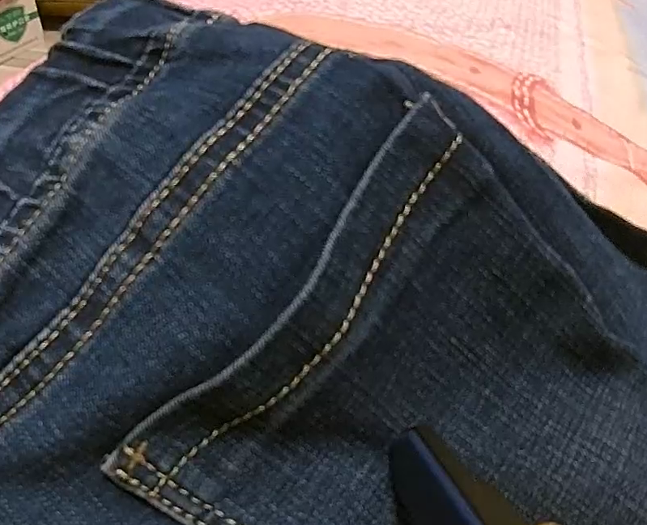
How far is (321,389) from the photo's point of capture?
96mm

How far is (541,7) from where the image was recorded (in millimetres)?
326

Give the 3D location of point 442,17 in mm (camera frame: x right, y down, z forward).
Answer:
(78, -141, 260)

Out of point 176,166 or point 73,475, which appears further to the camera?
point 176,166

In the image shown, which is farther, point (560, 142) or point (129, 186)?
point (560, 142)

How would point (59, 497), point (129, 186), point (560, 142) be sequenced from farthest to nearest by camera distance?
point (560, 142)
point (129, 186)
point (59, 497)

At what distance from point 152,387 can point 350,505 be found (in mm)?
47

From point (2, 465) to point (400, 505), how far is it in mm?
85

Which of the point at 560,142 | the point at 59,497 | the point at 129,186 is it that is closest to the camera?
the point at 59,497

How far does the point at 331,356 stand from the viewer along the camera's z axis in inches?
3.78

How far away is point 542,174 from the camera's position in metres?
0.12

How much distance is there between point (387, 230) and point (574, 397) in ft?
0.20

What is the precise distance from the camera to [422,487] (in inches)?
3.48

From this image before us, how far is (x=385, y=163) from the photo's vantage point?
107mm

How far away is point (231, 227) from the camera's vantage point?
10.0 cm

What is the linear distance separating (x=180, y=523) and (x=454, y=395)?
62 millimetres

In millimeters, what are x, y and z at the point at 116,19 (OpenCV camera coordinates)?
(-60, -78, 132)

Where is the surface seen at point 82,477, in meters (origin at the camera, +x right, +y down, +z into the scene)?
(-0.047, 0.044, 0.084)

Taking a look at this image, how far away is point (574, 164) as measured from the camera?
0.614 feet

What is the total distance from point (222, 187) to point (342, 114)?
0.03 m

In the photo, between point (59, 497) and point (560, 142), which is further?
point (560, 142)

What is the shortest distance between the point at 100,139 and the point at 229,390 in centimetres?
6.8

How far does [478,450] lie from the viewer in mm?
99
